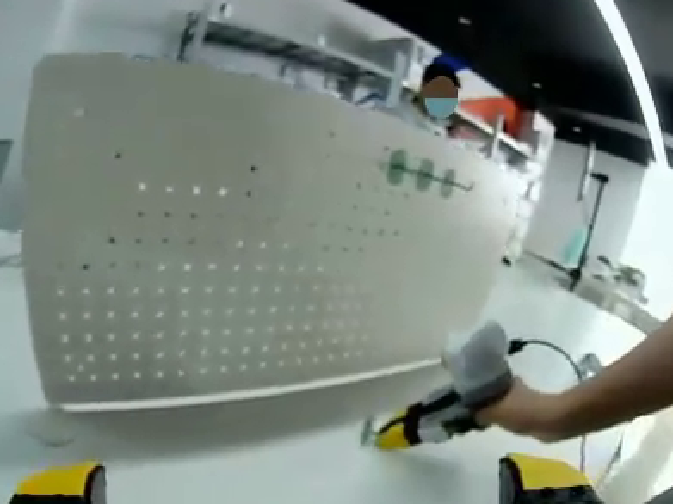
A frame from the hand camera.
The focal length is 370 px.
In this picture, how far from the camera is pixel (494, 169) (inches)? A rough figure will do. 22in
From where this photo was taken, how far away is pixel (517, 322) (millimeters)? 999mm
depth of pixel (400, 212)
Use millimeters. 463mm
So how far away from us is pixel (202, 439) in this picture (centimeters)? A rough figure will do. 34cm
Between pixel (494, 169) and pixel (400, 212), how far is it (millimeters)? 217mm
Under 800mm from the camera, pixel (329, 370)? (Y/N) Y
